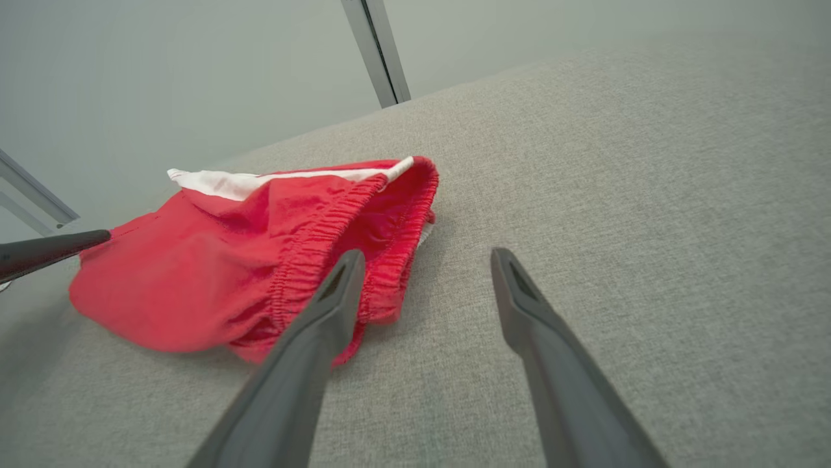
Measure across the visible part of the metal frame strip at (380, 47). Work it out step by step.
Real span ≈ 7.6 cm
Edge pixels: (361, 55), (394, 43)
Apparent span = √((394 − 361)² + (55 − 43)²) = 35 px
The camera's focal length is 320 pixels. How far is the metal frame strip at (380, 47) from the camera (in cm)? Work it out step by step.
Depth = focal length × real span ÷ apparent span = 320 × 7.6 ÷ 35 = 69.5 cm
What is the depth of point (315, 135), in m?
0.39
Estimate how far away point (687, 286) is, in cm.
13.9
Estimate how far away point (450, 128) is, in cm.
29.1
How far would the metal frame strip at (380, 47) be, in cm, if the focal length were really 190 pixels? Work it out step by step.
Depth = focal length × real span ÷ apparent span = 190 × 7.6 ÷ 35 = 41.3 cm
